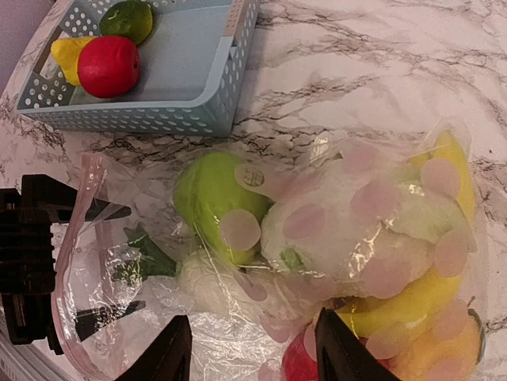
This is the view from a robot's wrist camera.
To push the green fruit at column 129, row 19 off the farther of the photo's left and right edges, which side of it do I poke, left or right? left
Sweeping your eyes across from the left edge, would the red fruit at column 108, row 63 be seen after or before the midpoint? before
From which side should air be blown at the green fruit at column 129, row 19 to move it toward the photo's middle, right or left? left
